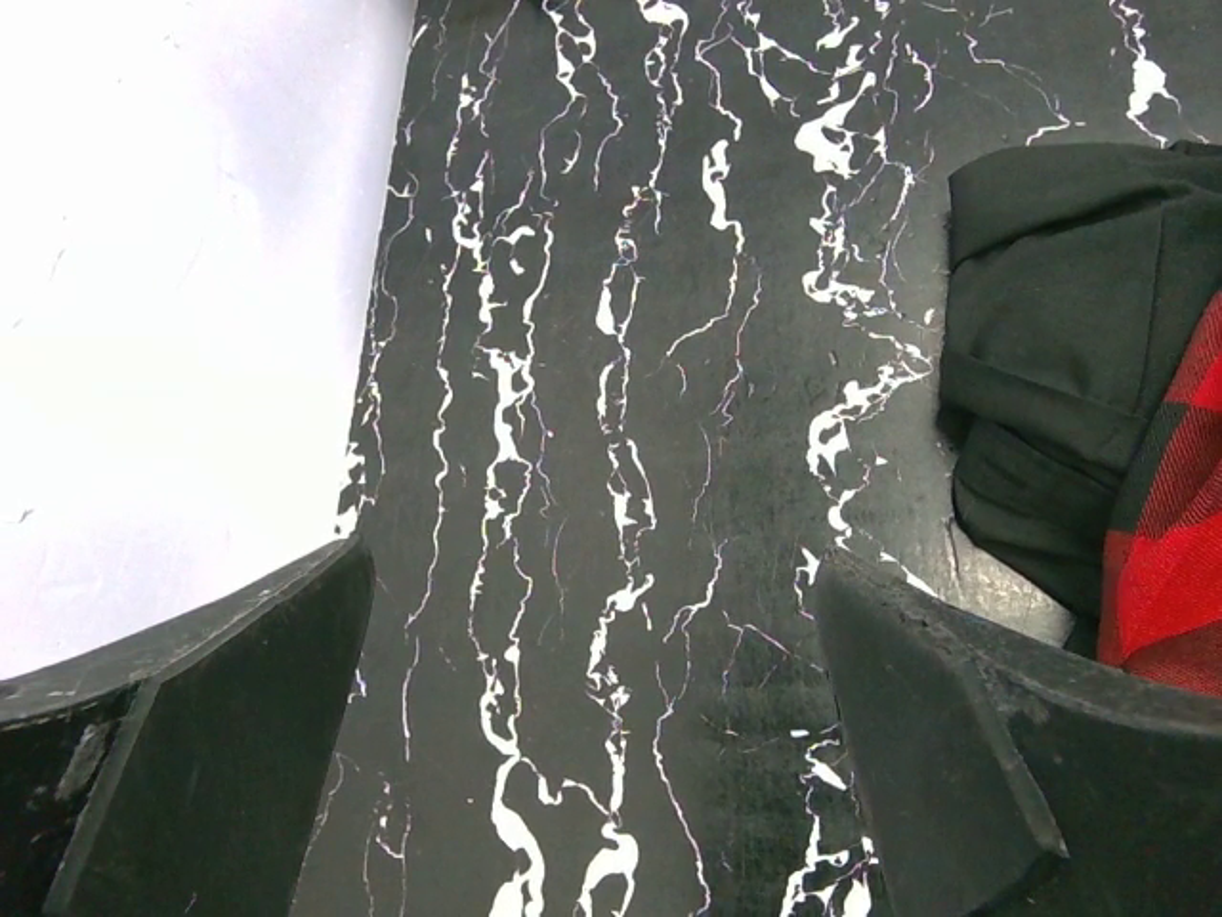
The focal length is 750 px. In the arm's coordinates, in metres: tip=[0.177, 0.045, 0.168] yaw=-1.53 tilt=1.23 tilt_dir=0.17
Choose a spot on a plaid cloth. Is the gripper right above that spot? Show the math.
Plaid cloth: pixel (1159, 629)
Spot straight below the gripper: (741, 642)
Offset right in the image ≈ 0.127 m
Offset up in the image ≈ -0.006 m
Image right, in the arm's axes = (cos(yaw), sin(yaw)) = (cos(-1.53), sin(-1.53)) = (0.041, -0.999)
Image up, in the arm's axes = (-sin(yaw), cos(yaw)) = (0.999, 0.041)
Move = offset right × image right + offset up × image up = 0.127 × (0.041, -0.999) + (-0.006) × (0.999, 0.041) = (-0.001, -0.127) m
New position = tip + move = (0.177, 0.045) + (-0.001, -0.127) = (0.176, -0.082) m
Length of the move = √((-0.001)² + (-0.127)²) = 0.127 m
Lined up (within 0.02 m)? 0.127 ≥ 0.02, so no
